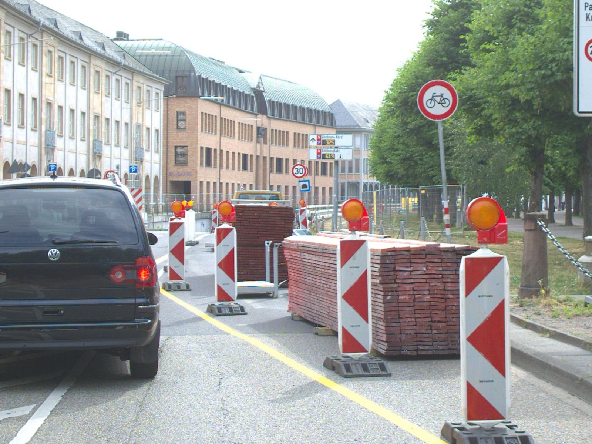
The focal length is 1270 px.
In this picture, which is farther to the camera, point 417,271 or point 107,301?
point 417,271

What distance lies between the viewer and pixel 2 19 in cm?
7360

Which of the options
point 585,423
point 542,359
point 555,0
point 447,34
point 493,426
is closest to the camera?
point 493,426

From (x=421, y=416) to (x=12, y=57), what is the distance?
70502 millimetres

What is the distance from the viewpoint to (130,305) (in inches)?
391

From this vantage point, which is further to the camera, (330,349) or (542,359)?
(330,349)

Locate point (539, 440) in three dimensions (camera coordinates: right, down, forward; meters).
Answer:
(1.47, 1.31, 7.65)

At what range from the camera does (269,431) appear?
27.8ft

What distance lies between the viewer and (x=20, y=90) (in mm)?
79577

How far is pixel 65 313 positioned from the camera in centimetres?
971

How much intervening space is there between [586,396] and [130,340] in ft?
11.7

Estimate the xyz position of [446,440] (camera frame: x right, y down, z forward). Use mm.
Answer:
(974, 1402, 8197)

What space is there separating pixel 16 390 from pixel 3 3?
66621mm

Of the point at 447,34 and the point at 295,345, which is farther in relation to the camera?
the point at 447,34

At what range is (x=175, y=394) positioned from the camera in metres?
10.1

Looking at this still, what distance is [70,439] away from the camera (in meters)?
8.24

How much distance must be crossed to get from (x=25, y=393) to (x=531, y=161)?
111ft

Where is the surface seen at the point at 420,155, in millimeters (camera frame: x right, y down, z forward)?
(6877, -3616, 69760)

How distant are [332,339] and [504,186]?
118ft

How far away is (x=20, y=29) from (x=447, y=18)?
32541 mm

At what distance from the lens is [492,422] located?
7737mm

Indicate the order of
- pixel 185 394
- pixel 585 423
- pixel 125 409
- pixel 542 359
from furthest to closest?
pixel 542 359
pixel 185 394
pixel 125 409
pixel 585 423

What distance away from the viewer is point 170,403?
9.66 m
